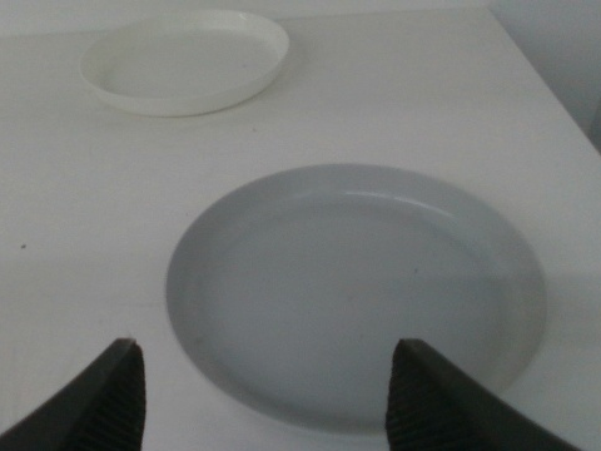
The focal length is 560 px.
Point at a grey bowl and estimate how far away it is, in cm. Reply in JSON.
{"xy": [357, 295], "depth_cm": 28.9}
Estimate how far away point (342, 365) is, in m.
0.258
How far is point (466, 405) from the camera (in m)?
0.087
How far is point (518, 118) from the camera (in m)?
0.403
